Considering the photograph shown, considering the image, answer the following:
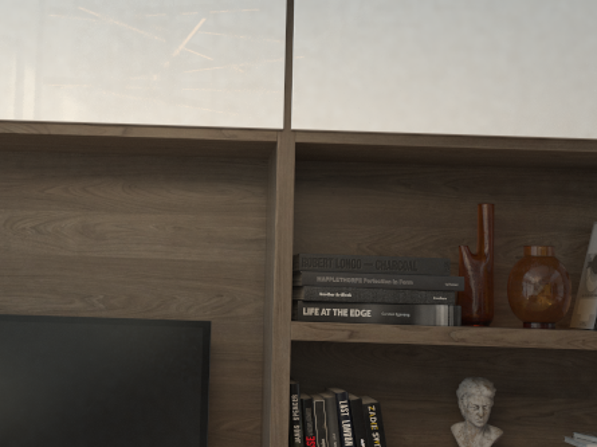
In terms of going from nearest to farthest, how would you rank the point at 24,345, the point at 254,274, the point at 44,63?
the point at 44,63
the point at 24,345
the point at 254,274

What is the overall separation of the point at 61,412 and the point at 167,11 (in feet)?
2.84

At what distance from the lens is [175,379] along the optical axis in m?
2.52

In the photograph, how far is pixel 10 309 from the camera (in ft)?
8.62

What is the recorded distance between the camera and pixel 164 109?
7.72ft

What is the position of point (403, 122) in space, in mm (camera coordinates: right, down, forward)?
(207, -201, 2393)

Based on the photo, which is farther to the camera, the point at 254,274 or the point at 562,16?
the point at 254,274

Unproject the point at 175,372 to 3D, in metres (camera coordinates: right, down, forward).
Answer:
(-0.26, 0.31, 2.52)

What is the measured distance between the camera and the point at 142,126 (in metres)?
2.36

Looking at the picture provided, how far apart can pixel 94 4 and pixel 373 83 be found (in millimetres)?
583

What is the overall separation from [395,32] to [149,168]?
2.13 ft

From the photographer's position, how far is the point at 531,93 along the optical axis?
7.94 feet

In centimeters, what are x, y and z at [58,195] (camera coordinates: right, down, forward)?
(-54, -6, 265)

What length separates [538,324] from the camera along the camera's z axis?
2.52m

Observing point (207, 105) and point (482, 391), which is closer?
point (207, 105)

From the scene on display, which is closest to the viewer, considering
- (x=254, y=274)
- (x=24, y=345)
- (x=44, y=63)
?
(x=44, y=63)

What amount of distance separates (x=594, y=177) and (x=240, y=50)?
0.91 meters

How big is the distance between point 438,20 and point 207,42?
0.47 m

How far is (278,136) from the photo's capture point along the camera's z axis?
2388 millimetres

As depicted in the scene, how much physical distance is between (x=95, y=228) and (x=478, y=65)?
0.91m

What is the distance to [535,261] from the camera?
2.51 metres

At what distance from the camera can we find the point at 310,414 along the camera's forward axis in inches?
96.6

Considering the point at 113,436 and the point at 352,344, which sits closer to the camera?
the point at 113,436
